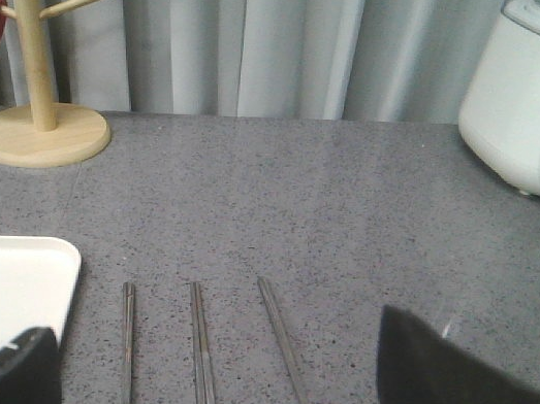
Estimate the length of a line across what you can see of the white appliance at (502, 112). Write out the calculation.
Real size ≈ 18.0 cm
Edge pixels: (502, 8), (502, 177)
Apparent size = 177 − 8 = 169 px
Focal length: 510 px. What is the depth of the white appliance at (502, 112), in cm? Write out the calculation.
Depth = focal length × real size ÷ apparent size = 510 × 18.0 ÷ 169 = 54.3 cm
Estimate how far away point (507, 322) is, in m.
0.404
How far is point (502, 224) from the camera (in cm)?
51.5
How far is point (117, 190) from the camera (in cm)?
52.6
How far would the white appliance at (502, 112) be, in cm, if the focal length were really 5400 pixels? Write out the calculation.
Depth = focal length × real size ÷ apparent size = 5400 × 18.0 ÷ 169 = 575.1 cm
